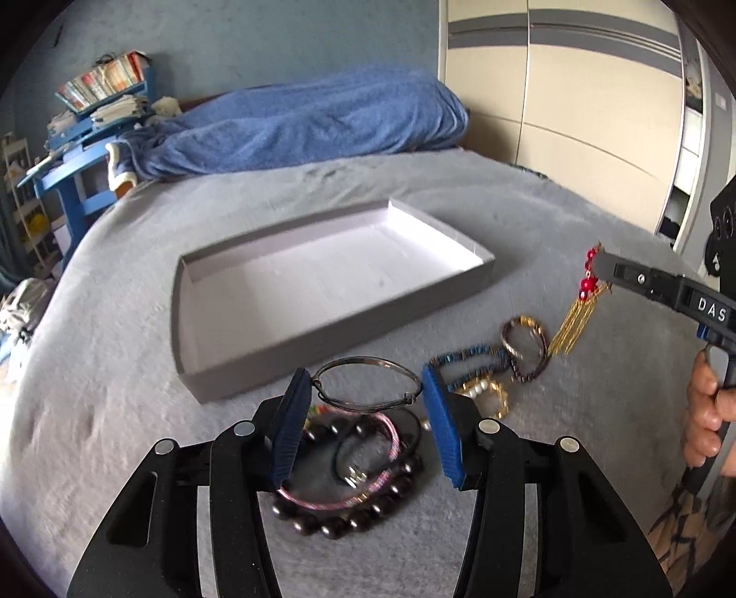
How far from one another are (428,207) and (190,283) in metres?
0.391

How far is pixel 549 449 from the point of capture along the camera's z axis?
0.066 m

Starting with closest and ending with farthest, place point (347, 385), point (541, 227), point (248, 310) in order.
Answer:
point (347, 385), point (248, 310), point (541, 227)

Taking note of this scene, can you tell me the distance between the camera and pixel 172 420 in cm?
15.9

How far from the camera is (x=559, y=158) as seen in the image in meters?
1.044

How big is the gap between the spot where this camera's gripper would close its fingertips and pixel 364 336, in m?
0.085

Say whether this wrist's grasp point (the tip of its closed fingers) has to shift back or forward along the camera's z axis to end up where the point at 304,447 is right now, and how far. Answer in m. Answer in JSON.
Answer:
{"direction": "forward", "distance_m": 0.024}

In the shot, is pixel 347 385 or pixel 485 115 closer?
pixel 347 385

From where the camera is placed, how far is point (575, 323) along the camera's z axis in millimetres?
173

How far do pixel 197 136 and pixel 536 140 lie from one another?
1563 mm

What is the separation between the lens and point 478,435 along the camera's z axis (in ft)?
0.238

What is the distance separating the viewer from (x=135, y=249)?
368mm

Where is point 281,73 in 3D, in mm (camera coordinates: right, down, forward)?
(-516, -1360, 1200)

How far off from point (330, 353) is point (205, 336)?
0.121 m

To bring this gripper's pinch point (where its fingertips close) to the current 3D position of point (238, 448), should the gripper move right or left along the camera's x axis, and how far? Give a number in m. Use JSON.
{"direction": "left", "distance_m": 0.035}

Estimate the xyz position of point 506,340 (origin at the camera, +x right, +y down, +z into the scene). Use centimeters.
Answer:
(11.9, 3.1, 22.4)

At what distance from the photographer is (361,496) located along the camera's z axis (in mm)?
127

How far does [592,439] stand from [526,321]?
0.129 metres

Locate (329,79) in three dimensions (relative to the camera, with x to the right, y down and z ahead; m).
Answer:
(-0.179, -1.017, 0.975)

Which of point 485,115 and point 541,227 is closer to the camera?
point 541,227

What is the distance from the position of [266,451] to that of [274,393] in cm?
12.4

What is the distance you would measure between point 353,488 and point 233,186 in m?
0.697

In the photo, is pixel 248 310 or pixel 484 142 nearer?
pixel 248 310

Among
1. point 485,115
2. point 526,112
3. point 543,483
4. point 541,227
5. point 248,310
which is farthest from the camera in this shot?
point 485,115

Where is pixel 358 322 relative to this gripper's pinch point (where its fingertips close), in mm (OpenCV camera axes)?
(-7, -22, 70)

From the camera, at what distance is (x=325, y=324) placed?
184mm

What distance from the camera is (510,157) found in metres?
1.338
